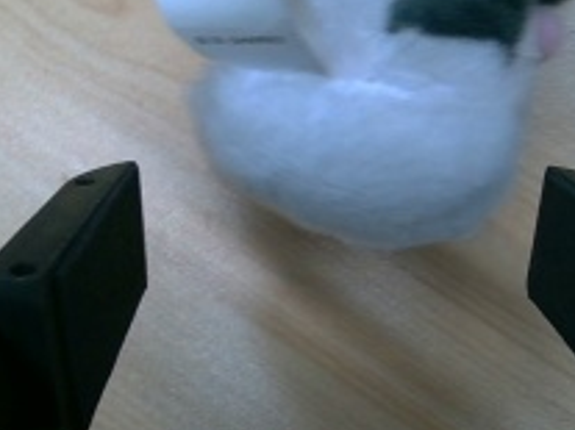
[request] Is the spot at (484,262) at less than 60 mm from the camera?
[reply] no
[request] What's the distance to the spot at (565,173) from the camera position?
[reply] around 91 mm
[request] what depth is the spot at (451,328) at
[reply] around 127 mm
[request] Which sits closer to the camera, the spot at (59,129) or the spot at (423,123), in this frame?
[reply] the spot at (423,123)
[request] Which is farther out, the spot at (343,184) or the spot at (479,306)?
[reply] the spot at (479,306)
